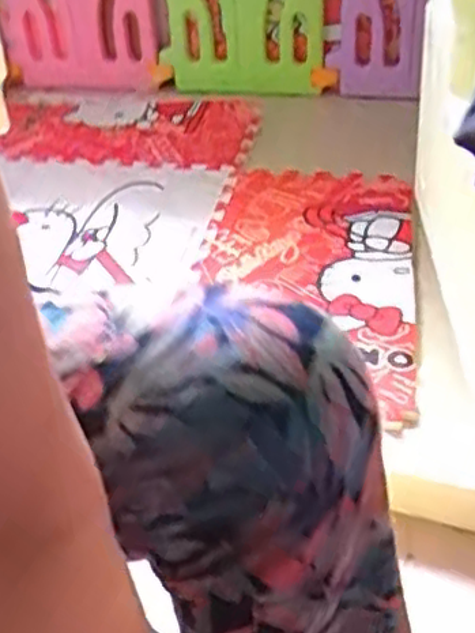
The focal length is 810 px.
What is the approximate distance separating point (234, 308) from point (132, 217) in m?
1.041

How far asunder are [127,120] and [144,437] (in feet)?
4.574

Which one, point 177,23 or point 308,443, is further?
point 177,23

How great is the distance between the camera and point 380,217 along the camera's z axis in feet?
4.309

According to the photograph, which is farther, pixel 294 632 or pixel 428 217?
pixel 428 217

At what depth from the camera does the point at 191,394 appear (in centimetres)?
35.6

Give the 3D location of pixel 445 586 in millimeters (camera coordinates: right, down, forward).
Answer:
(214, 276, 853)

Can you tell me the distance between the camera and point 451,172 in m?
0.996

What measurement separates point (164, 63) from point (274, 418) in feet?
5.089

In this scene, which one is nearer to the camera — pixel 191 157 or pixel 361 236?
pixel 361 236

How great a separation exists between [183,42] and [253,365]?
1537 millimetres

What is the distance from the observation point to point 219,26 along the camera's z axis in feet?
5.642

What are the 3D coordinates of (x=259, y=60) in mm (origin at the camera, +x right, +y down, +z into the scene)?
(47, -552, 1714)

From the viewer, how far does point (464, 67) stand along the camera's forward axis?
2.849ft

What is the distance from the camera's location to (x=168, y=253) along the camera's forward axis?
51.55 inches

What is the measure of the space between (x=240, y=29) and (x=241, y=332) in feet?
4.846

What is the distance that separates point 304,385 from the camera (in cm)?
35.8

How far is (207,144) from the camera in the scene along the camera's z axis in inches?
62.47

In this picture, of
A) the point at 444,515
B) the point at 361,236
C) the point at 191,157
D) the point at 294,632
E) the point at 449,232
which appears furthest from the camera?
the point at 191,157

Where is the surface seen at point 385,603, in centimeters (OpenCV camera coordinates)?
(8.4, 16.3, 47.3)

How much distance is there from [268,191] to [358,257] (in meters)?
0.232

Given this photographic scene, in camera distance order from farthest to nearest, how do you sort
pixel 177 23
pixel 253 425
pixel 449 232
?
pixel 177 23 → pixel 449 232 → pixel 253 425

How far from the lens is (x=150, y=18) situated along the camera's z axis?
1.740m
